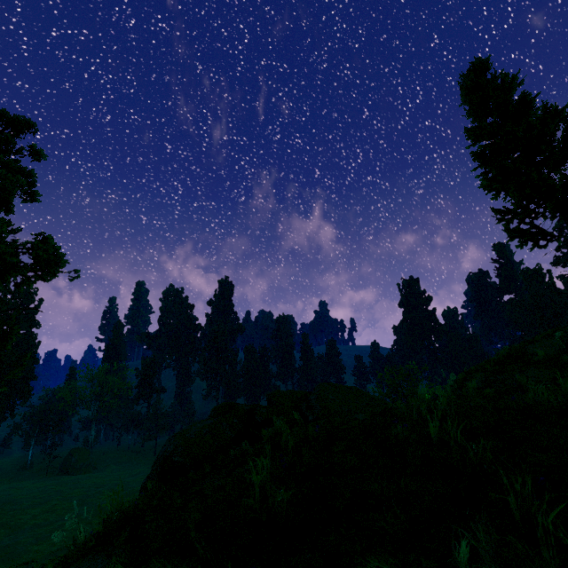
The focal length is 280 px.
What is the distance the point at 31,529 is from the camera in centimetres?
3294

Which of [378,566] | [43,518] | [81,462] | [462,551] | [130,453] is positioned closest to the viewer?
[462,551]

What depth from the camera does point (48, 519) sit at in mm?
35938

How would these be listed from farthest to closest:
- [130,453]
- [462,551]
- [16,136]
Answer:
[130,453]
[16,136]
[462,551]

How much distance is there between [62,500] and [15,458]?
51696 millimetres

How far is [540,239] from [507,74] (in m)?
9.55

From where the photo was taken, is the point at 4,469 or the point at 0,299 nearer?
the point at 0,299

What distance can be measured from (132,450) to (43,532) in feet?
164

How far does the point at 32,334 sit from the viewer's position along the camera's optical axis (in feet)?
236

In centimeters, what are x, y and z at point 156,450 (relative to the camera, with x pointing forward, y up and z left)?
(7800, -4570, 3498)

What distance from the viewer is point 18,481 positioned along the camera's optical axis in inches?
2313

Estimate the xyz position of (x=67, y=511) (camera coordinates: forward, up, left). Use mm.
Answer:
(38562, -30910, 29344)

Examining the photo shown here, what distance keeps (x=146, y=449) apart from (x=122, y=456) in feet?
22.3

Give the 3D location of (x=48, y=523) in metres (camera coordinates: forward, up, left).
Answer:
(34.66, -29.19, 28.75)

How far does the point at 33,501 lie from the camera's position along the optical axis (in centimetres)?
4309

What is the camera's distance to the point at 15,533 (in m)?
32.0

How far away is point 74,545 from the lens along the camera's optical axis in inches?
198

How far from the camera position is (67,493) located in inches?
1860

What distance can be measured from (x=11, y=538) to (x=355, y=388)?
44.4 meters

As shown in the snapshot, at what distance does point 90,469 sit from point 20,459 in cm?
2748

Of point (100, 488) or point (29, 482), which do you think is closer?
point (100, 488)

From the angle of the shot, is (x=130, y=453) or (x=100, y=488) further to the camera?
(x=130, y=453)

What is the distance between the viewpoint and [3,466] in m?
68.1
